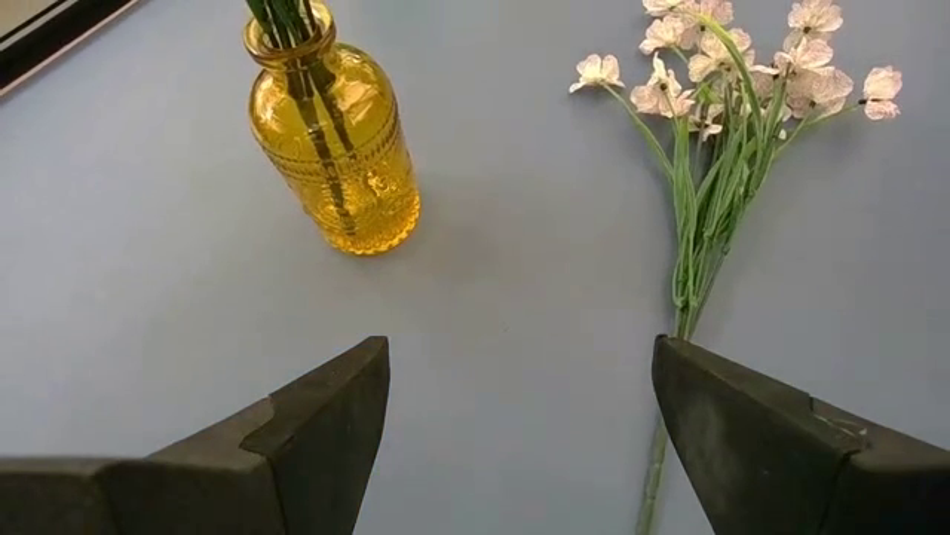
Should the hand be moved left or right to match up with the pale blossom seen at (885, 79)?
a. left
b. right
b
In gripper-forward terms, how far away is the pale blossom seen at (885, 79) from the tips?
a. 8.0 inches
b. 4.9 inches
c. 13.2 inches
a
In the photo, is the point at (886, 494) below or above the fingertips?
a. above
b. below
b
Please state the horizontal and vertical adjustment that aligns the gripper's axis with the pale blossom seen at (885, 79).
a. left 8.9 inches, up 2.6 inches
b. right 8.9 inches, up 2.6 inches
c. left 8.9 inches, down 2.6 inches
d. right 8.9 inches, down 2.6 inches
b
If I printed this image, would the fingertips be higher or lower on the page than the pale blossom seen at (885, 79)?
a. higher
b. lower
b
